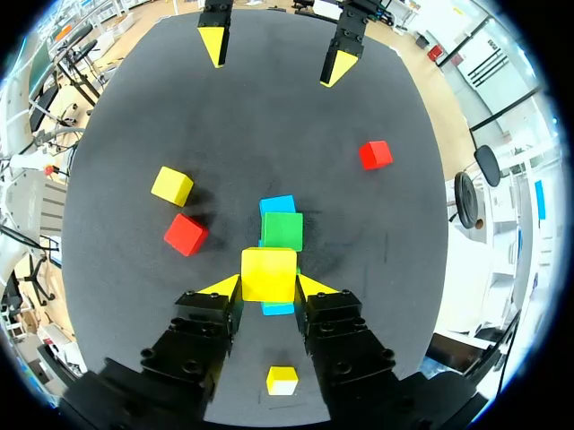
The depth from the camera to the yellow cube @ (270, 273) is 9.3 cm.
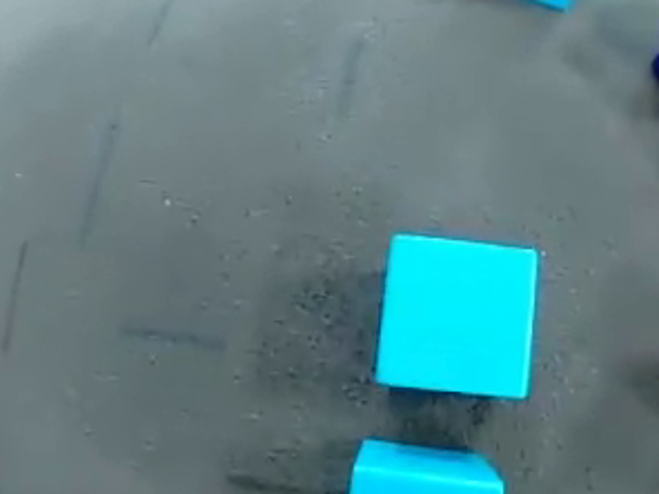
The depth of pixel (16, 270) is 15.2 cm.
